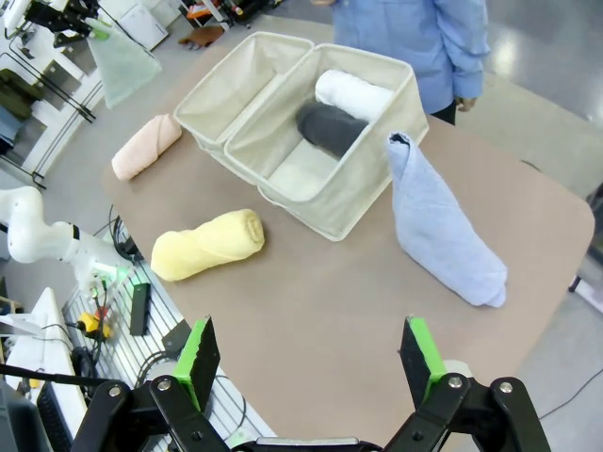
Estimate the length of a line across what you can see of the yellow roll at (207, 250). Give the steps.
Physical span: about 7.6 cm
Edges: (199, 226), (213, 265)
Span in the image = sqrt((213 - 199)^2 + (265 - 226)^2) = 41 px
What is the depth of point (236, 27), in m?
2.78
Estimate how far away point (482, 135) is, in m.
1.49
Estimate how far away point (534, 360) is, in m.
1.04
